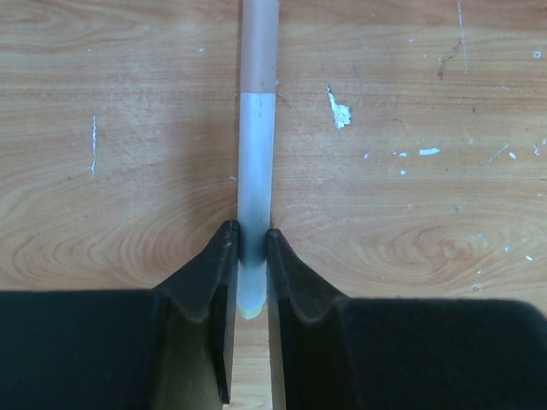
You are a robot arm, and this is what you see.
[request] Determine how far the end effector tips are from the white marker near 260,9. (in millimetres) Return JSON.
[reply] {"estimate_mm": 84}
